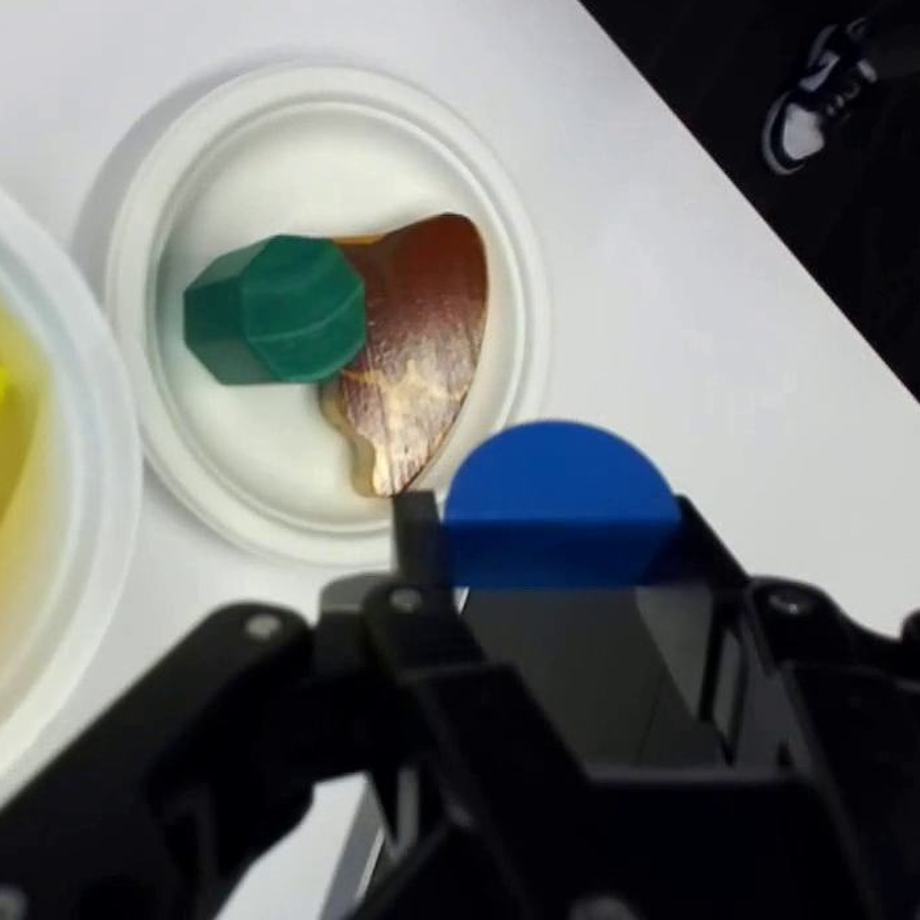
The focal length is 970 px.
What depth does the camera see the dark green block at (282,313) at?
Around 25.0 cm.

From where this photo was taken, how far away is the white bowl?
21.7 cm, roughly.

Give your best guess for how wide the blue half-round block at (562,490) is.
I'd estimate 3.9 cm.

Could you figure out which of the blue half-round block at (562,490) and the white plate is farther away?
The white plate is further away.

